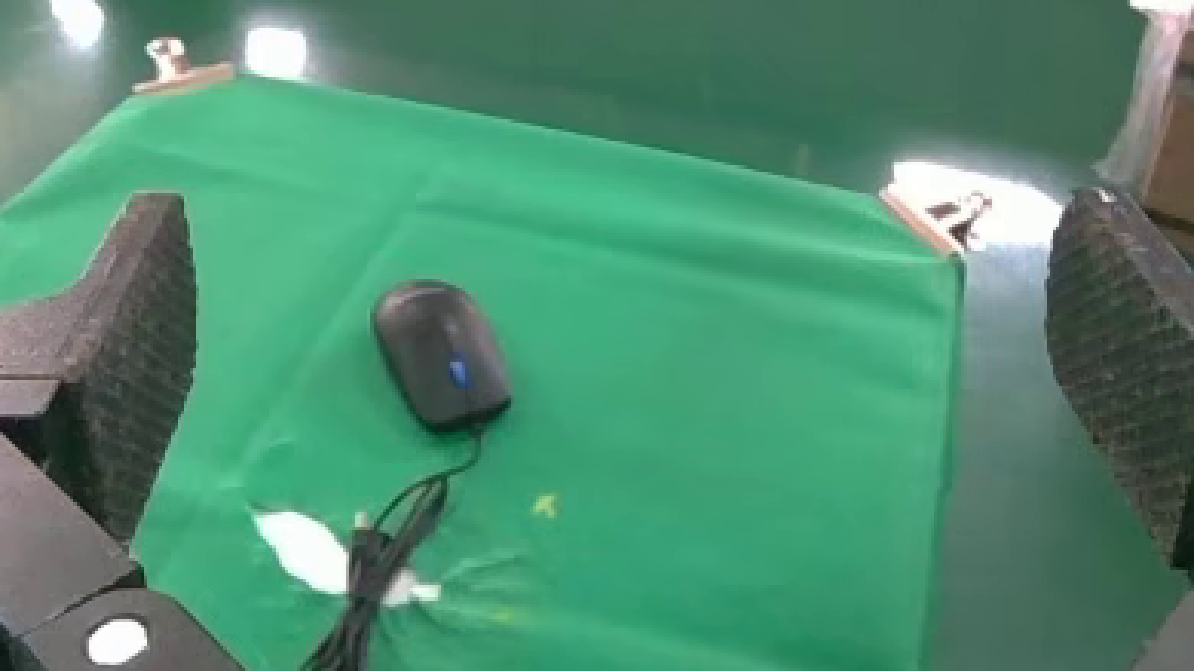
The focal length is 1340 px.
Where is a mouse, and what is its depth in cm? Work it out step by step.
Location: (439, 347)
Edge pixels: (394, 376), (495, 332)
Apparent size = sqrt((495 - 394)^2 + (376 - 332)^2) = 110 px
Actual size: about 6.2 cm
Distance = focal length * actual size / apparent size = 1340 * 6.2 / 110 = 75.5 cm
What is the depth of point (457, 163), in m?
0.956
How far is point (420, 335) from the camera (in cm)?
75.5
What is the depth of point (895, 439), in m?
0.747
